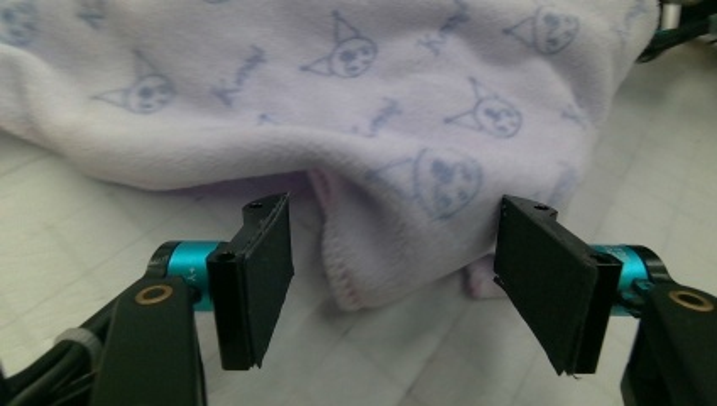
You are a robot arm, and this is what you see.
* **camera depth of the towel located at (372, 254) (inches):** 3.5
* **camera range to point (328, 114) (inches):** 4.0
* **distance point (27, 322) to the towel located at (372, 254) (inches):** 3.8
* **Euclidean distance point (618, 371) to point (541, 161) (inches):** 2.8
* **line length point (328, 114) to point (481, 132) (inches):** 1.7
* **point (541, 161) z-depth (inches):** 3.9
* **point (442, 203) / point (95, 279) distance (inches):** 4.1
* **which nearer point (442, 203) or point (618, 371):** point (442, 203)
